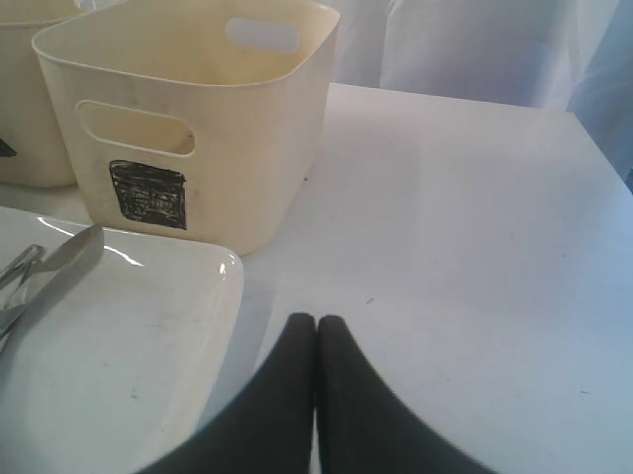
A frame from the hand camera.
how far behind the surface at (486, 390), depth-wise, is the surface at (145, 139)?
A) 30.0 cm B) 15.1 cm
-> B
Tell me the distance from the viewpoint to the surface at (190, 103).
A) 83.9 cm B) 49.2 cm C) 28.8 cm D) 143.3 cm
-> C
The surface at (24, 95) is how far from the camera?
A) 36.6 cm B) 20.8 cm C) 113.8 cm D) 64.6 cm
-> A
Guess how far the surface at (68, 318) is from the lens.
A) 81.2 cm B) 32.0 cm C) 50.9 cm
-> B
Can you estimate how far the surface at (584, 338) is from the surface at (145, 139)?
A) 66.7 cm B) 39.4 cm C) 191.5 cm D) 113.0 cm
-> B
How far away from the viewer does the surface at (135, 219) sit?
A) 36.9 cm B) 74.5 cm C) 150.1 cm D) 18.3 cm
-> A
What's the straight distance from the surface at (135, 219) over to the surface at (190, 103)?
A) 5.7 cm B) 2.7 cm C) 12.4 cm
-> C
the depth at the surface at (584, 338)?
A) 17.8 cm B) 34.3 cm C) 127.5 cm D) 66.1 cm
-> B
